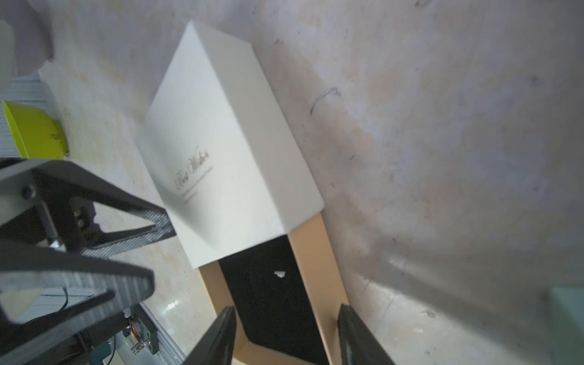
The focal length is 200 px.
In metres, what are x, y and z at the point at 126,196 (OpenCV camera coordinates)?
(-0.101, 0.002, 0.127)

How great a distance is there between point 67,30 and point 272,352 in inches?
15.57

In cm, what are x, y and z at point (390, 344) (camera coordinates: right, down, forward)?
(5.5, 7.5, 11.0)

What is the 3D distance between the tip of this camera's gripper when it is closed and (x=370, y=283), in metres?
0.045

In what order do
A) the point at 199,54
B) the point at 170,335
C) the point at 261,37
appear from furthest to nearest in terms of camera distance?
the point at 170,335
the point at 261,37
the point at 199,54

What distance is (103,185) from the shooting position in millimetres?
123

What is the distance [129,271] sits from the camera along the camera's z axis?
91mm

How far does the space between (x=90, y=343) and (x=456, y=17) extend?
0.561m

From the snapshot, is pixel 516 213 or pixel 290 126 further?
pixel 290 126

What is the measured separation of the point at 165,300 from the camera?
0.300m

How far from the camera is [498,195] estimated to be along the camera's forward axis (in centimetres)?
7.2

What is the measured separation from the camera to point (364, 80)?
3.36 inches

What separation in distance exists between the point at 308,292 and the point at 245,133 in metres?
0.068

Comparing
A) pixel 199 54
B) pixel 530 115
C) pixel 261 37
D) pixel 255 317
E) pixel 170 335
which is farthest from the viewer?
pixel 170 335

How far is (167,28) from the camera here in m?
0.147

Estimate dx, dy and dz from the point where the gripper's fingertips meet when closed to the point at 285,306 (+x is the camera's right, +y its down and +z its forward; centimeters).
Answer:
(-0.3, 0.9, 2.2)

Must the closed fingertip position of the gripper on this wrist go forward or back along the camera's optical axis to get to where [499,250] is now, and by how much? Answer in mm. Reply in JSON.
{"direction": "back", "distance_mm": 20}

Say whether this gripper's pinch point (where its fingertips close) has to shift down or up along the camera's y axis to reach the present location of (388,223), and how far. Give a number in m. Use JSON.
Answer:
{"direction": "up", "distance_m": 0.038}

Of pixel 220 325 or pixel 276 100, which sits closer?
pixel 220 325

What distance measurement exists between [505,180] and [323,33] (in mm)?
87

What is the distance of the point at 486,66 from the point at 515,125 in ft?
0.065

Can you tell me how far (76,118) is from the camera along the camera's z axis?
12.45 inches

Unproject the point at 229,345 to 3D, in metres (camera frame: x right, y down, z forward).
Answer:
(-0.023, 0.056, 0.082)

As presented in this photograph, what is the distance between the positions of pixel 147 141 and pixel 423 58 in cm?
14.6

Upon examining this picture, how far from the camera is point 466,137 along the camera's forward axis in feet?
0.237

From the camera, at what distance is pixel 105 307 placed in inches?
3.67
